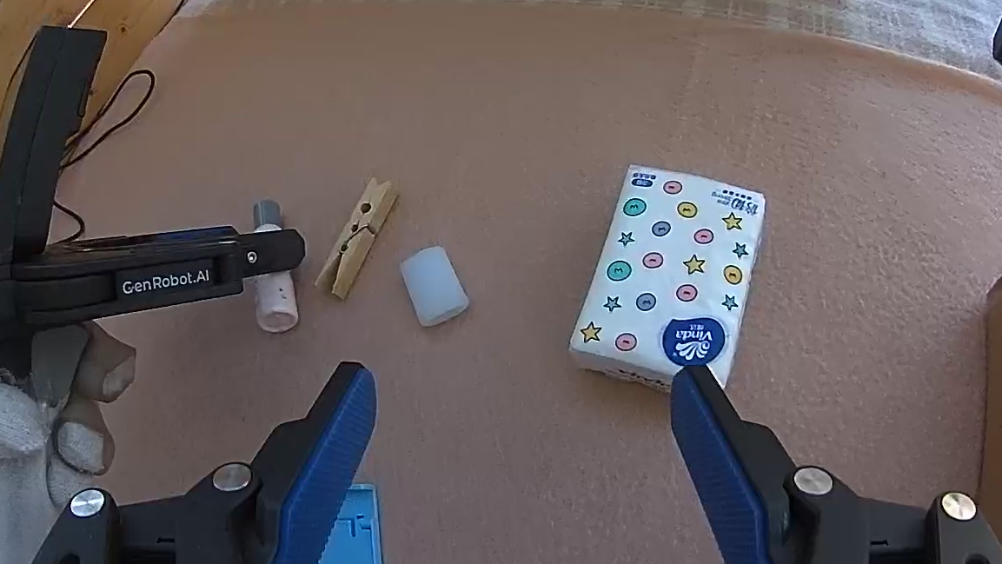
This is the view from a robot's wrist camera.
[request] how wide would u say the tissue pack at [671, 273] is
Roughly is fine.
[reply] Approximately 54 mm.
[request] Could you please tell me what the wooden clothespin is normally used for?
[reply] It is normally used to hang laundry on a line.
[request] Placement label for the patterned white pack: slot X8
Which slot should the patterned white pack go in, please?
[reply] Slot X8.
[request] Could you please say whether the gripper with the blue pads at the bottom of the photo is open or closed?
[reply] It is open.
[request] How distant is the tissue pack at [671, 273] from the pink mat at [693, 82]? Roughly is fine.
[reply] Approximately 117 mm.
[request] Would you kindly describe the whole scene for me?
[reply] Several small items lie on a pinkish-brown cloth surface, including a wooden peg, a whitish cylinder, a small tube with a grey cap and a Vinda pack decorated with stars and buttons. A black gripper with blue pads reaches in from the bottom, and a gloved hand is at the left beside a black device labelled GenRobot.AI. Part of a blue plastic object is visible near the bottom.
